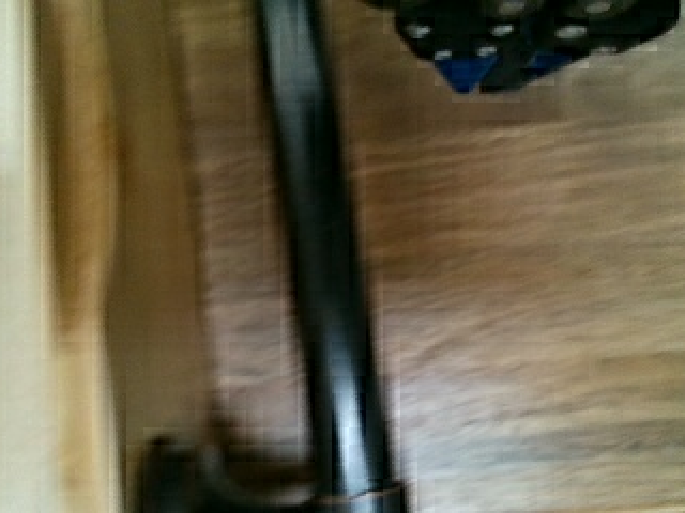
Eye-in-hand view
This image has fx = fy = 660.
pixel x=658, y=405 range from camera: 9 in
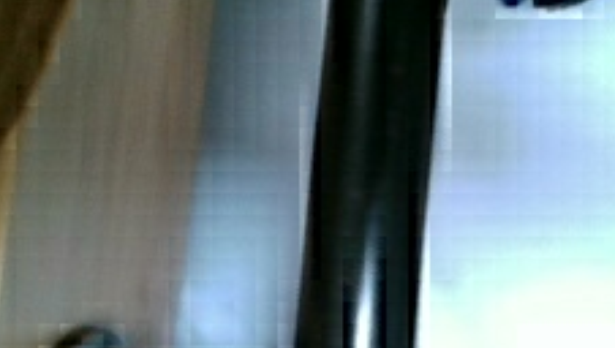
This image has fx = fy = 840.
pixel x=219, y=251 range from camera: 10 in
